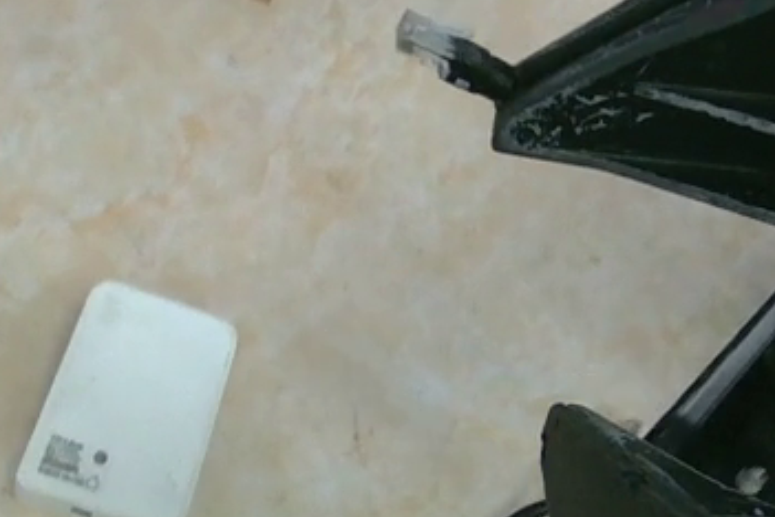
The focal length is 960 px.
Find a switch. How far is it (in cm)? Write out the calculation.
Position in the image: (126, 403)
Opposite edges: (53, 378), (210, 439)
Span in pixels = sqrt((210 - 53)^2 + (439 - 378)^2) = 168 px
True span ≈ 7.0 cm
Depth = focal length * true span / span in pixels = 960 * 7.0 / 168 = 40.0 cm
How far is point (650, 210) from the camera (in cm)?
57.9
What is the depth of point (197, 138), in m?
0.512
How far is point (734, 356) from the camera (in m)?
0.537
